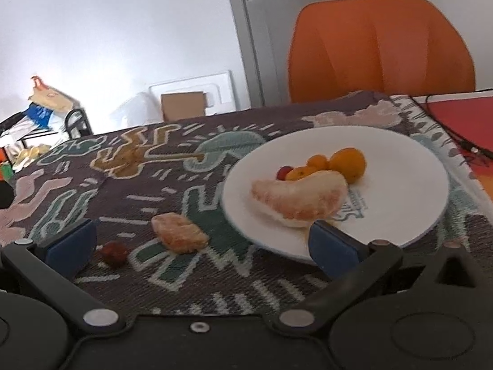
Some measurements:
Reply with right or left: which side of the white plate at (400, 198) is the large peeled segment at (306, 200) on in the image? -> left
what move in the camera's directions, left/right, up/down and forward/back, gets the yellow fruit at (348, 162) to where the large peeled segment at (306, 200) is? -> left 5.7 cm; down 2.8 cm; back 4.1 cm
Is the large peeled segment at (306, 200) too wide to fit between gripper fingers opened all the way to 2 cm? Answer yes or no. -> yes
